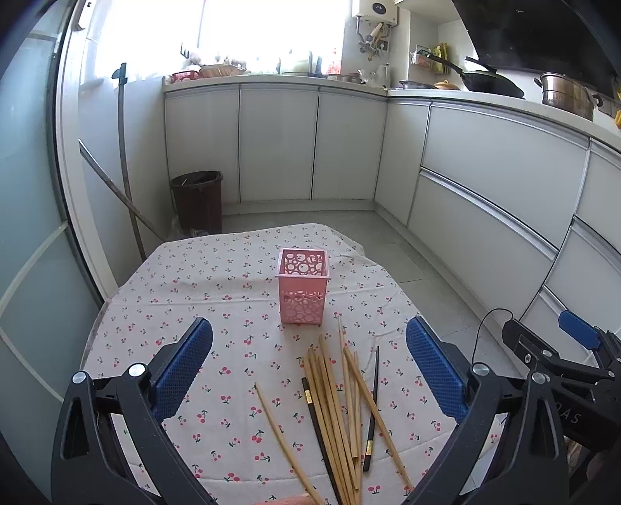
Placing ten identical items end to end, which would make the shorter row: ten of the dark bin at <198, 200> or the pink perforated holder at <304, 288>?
the pink perforated holder
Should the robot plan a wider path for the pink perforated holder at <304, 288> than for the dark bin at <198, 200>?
no
